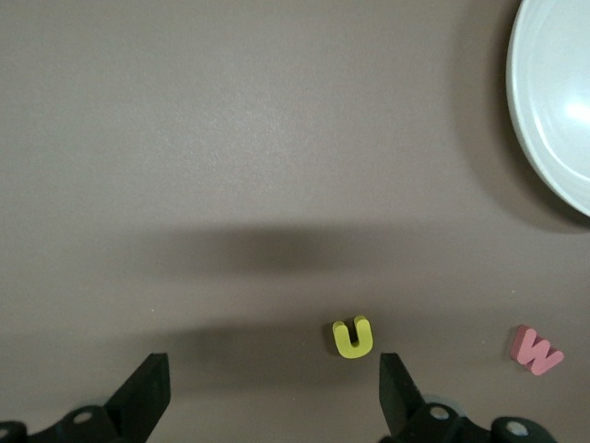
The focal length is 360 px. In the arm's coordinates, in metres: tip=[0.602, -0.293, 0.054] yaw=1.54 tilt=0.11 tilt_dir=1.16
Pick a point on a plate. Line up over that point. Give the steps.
Plate: at (548, 69)
Where the gripper would land: (271, 311)
Gap right in the picture ≈ 0.174 m
Gap up in the picture ≈ 0.146 m
Picture right, in the arm's axes = (cos(yaw), sin(yaw)) = (cos(1.54), sin(1.54)) = (0.031, 1.000)
Picture up, in the arm's axes = (-sin(yaw), cos(yaw)) = (-1.000, 0.031)
Move = gap right · picture right + gap up · picture up = 0.174 · (0.031, 1.000) + 0.146 · (-1.000, 0.031) = (-0.141, 0.179) m
Goal = tip + move = (0.602, -0.293) + (-0.141, 0.179) = (0.461, -0.114) m
Distance to move = √((-0.141)² + 0.179²) = 0.228 m
Already lined up (within 0.02 m)? 0.228 ≥ 0.02, so no
